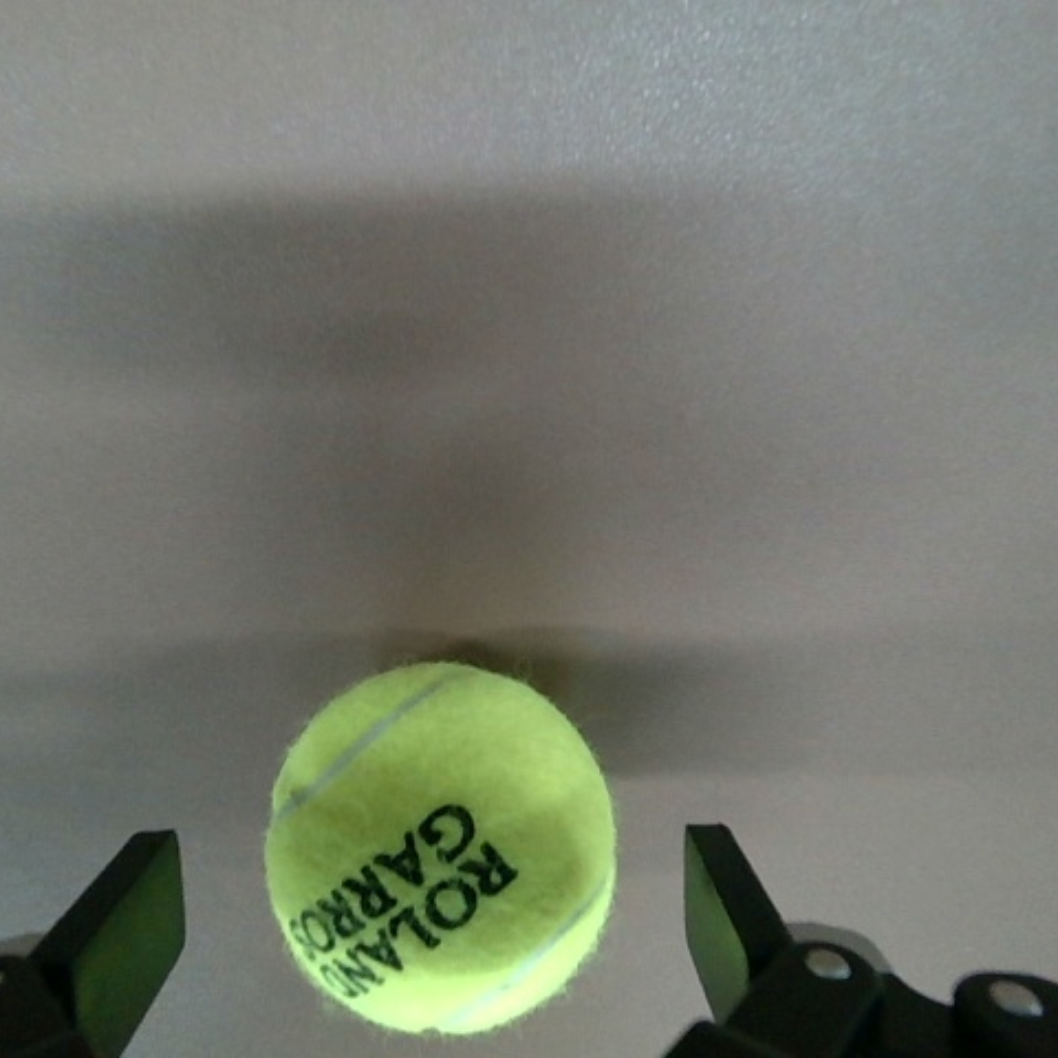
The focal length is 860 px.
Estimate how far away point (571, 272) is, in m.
0.156
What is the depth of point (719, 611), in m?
0.180
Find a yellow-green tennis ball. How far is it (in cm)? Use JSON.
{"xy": [444, 838], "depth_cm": 14.2}
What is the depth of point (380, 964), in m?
0.143
